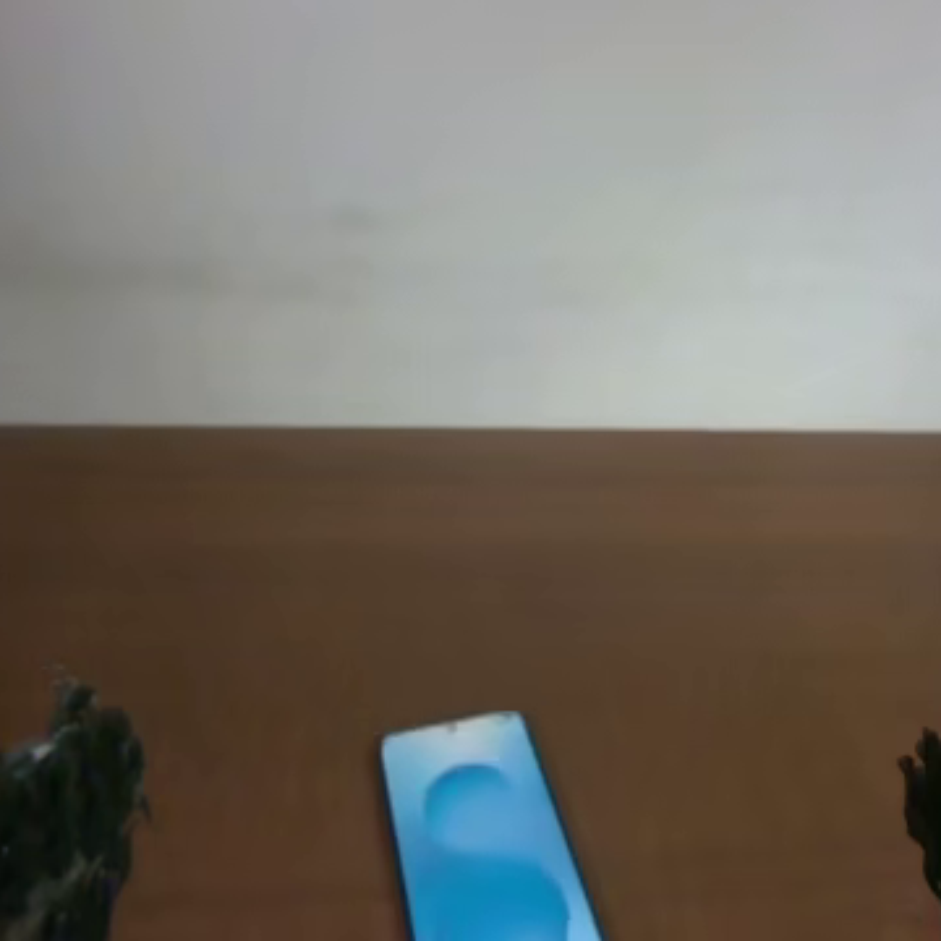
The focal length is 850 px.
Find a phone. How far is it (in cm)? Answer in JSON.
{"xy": [492, 879], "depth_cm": 36.1}
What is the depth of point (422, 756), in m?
0.412
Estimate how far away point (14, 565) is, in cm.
51.8
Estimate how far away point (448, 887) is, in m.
0.357
